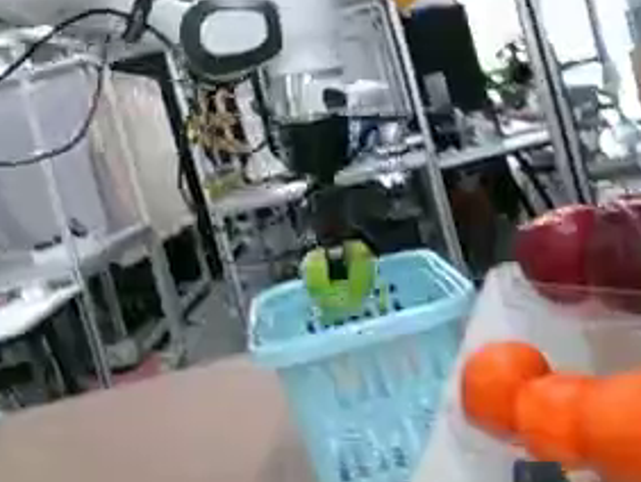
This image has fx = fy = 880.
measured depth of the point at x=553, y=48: 147.5 centimetres
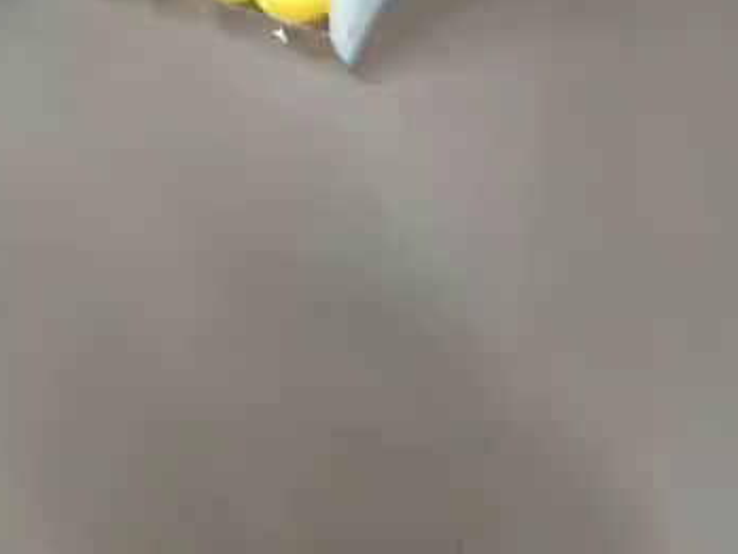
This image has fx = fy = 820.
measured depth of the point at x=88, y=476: 58.8 centimetres
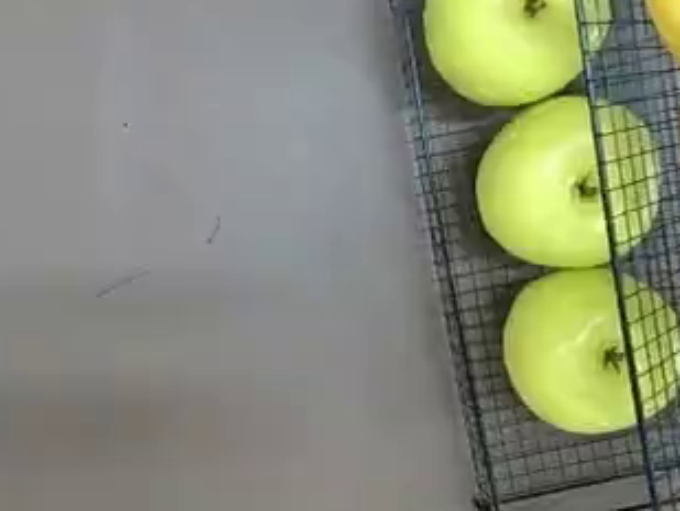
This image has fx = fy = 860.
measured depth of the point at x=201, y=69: 59.4 centimetres
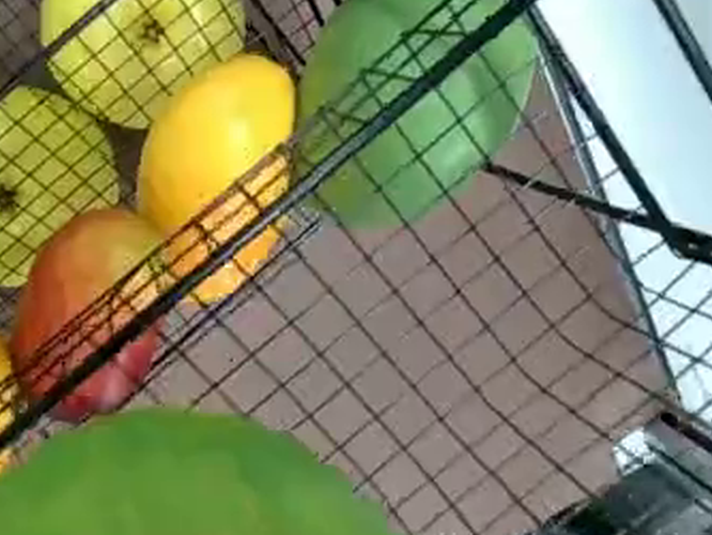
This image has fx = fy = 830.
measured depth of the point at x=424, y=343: 62.0 centimetres
